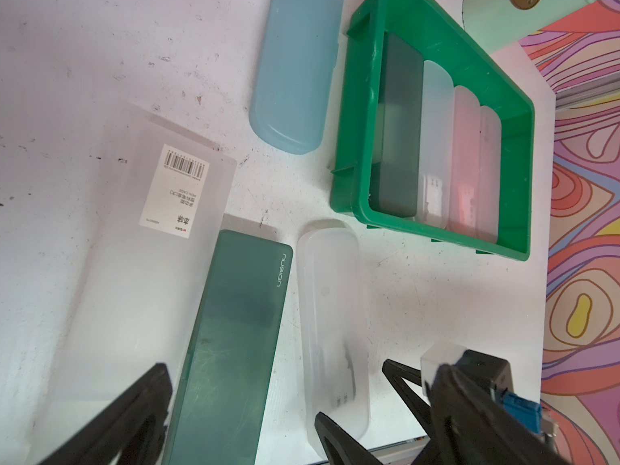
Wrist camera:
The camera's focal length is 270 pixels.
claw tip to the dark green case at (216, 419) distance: 15.8 cm
